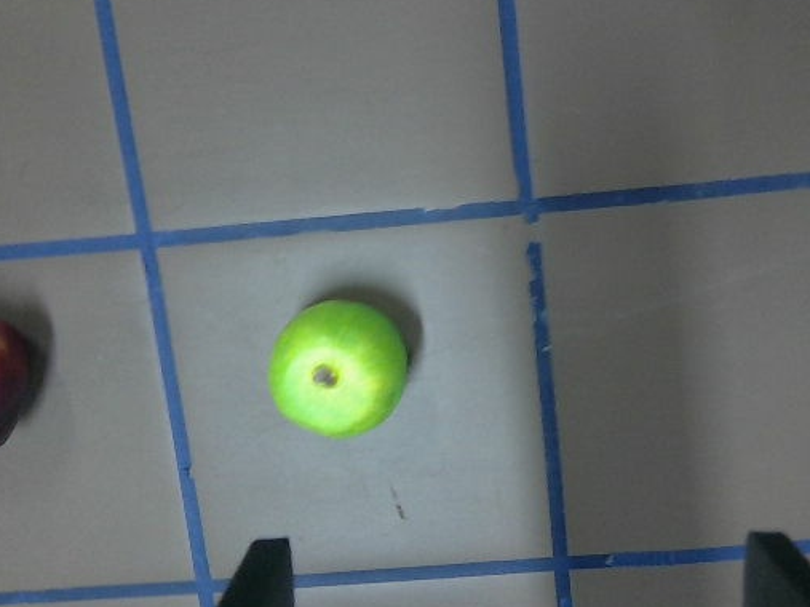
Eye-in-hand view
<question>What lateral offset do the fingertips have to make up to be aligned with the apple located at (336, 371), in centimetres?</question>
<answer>left 8.0 centimetres</answer>
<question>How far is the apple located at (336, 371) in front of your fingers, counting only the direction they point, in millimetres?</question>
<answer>243 millimetres</answer>
